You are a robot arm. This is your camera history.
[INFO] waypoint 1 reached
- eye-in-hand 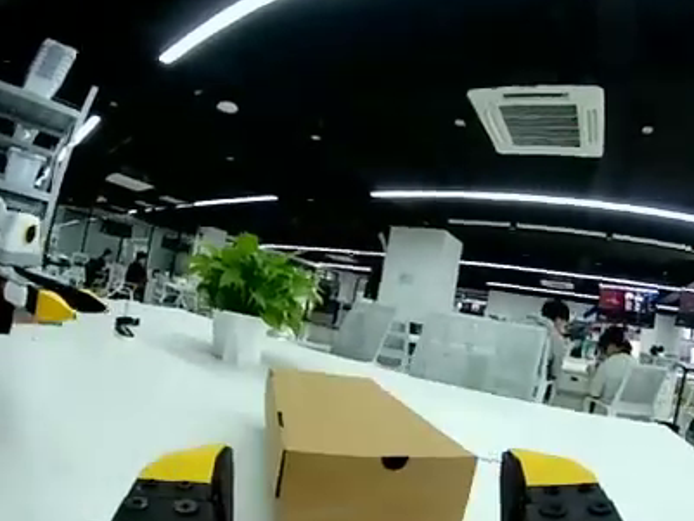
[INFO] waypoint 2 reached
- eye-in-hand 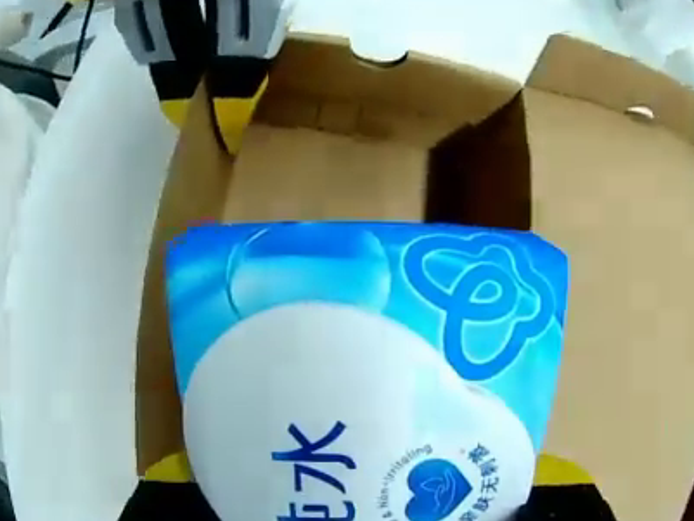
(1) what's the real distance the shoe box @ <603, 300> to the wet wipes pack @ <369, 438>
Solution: About 0.13 metres
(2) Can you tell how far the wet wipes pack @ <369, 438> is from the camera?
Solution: About 0.06 metres
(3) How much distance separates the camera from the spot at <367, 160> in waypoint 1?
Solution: About 3.95 metres
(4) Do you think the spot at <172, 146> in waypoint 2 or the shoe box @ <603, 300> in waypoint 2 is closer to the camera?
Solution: The shoe box @ <603, 300> in waypoint 2
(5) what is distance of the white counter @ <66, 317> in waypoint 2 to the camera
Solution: About 0.20 metres
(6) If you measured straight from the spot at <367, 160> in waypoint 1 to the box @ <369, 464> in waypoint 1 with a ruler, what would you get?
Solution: About 3.94 metres
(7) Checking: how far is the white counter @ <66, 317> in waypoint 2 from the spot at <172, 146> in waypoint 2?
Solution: About 0.14 metres
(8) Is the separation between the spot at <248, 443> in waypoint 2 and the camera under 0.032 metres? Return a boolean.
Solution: False
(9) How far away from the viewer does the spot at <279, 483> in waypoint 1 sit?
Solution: About 0.22 metres
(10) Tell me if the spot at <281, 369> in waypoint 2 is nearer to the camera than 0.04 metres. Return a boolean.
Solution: False
